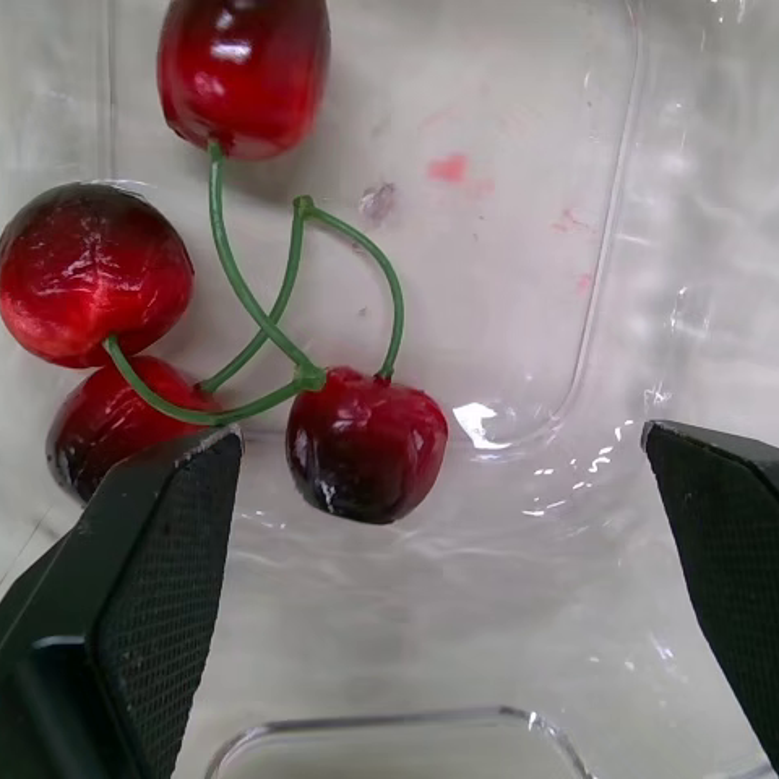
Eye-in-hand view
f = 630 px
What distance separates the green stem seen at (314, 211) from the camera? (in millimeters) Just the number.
125

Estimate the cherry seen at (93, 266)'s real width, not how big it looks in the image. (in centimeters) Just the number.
3.0

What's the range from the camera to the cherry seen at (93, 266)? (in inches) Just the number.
3.9

